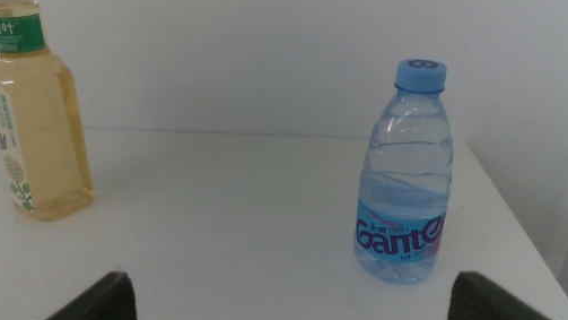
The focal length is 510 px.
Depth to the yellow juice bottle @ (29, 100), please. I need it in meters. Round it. ~0.39 m
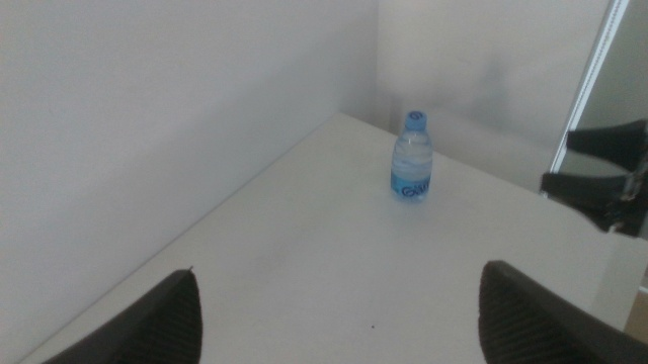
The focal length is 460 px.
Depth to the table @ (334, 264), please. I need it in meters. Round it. ~0.69 m
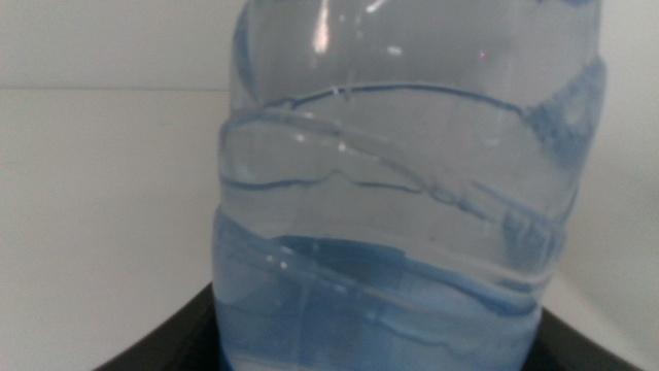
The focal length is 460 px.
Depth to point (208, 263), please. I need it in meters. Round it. ~0.19 m
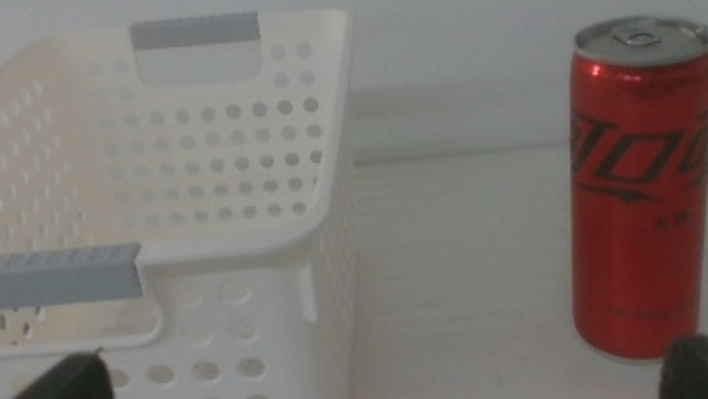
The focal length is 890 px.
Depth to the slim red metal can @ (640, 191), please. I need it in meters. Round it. ~0.35 m
